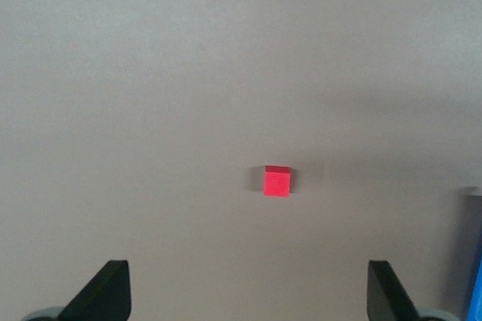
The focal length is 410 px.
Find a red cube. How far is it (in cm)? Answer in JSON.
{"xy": [278, 176], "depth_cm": 56.4}
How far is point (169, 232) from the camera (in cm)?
61.2
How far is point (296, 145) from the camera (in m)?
0.585
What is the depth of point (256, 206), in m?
0.604
